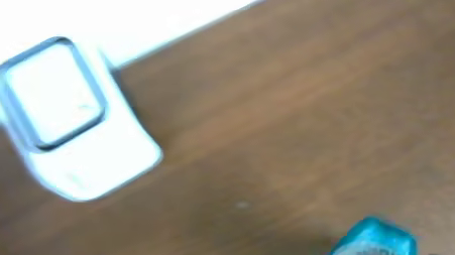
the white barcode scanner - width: 10 centimetres
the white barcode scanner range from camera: 27 centimetres
